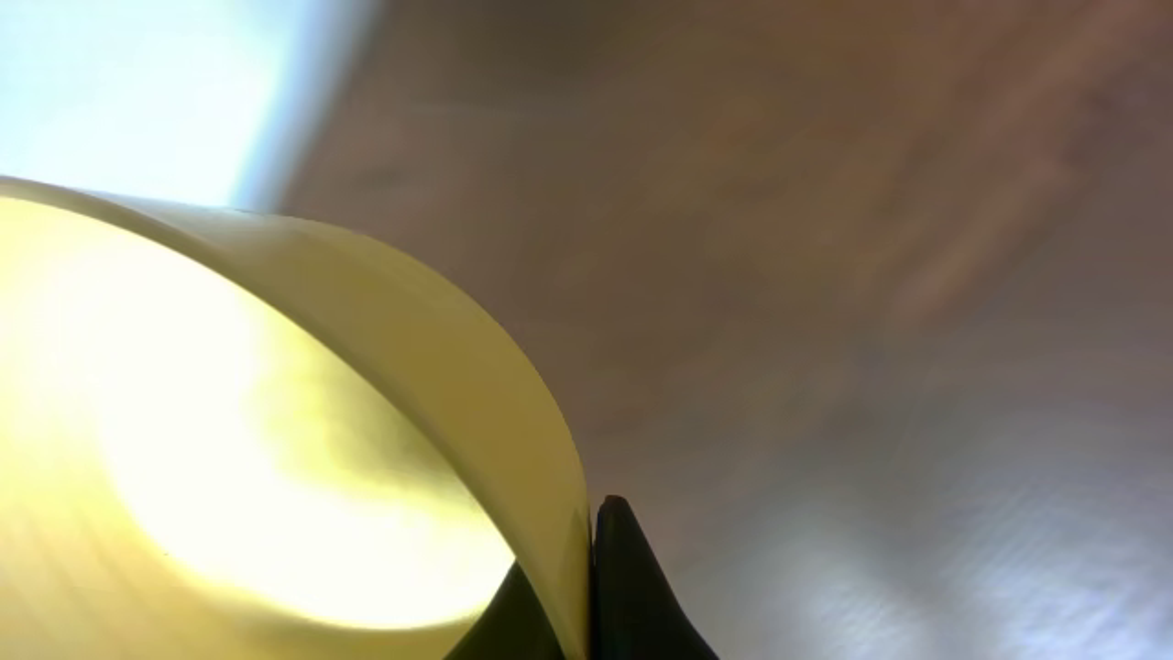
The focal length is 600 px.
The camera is 30.7 cm above the work surface.
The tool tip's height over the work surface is 22.5 cm.
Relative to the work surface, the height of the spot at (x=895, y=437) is 0.0 cm.
